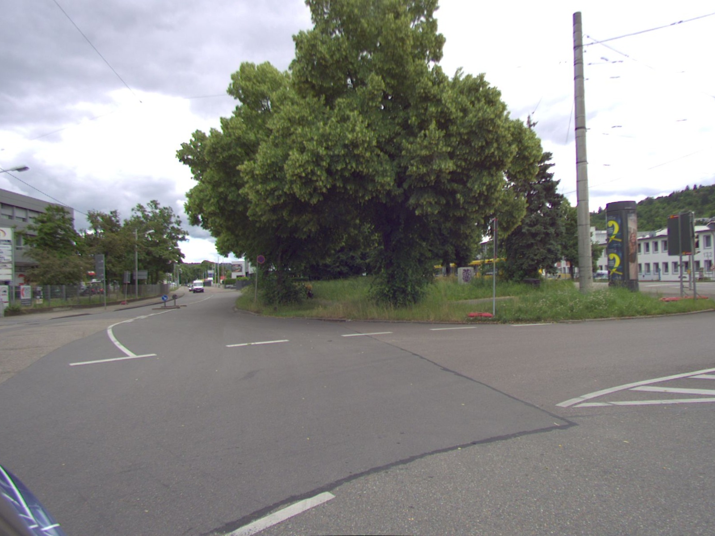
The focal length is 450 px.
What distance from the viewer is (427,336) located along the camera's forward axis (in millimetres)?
11894

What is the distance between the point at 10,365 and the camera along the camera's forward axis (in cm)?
901

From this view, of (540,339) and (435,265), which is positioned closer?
(540,339)

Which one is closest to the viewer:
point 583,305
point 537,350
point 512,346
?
point 537,350

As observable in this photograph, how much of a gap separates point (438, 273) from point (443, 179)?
2002 centimetres

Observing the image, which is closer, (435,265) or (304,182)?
(304,182)

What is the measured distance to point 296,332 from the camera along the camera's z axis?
13.8 meters

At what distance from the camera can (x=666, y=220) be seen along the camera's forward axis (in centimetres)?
1770

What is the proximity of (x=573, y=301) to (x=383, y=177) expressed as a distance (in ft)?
29.5

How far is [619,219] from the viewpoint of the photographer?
77.0 ft

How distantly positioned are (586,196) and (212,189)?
58.9 ft

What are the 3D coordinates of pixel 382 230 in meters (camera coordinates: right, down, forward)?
(1.01, -1.48, 17.82)

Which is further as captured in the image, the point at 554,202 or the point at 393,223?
the point at 554,202

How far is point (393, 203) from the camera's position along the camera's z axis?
55.1 feet

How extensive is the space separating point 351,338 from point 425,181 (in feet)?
20.2

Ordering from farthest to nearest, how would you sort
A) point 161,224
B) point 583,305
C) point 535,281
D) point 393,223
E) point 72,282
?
point 161,224 → point 72,282 → point 535,281 → point 393,223 → point 583,305

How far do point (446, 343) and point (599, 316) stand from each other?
292 inches

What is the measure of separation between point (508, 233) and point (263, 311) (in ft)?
40.2

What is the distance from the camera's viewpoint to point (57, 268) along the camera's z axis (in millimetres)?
38085

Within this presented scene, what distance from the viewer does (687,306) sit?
601 inches

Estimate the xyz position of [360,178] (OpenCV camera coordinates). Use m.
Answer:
(0.11, -3.13, 16.04)

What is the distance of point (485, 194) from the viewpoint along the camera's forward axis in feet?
50.4

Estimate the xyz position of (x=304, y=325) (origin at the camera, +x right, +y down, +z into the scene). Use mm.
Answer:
(-1998, 2092, 16818)
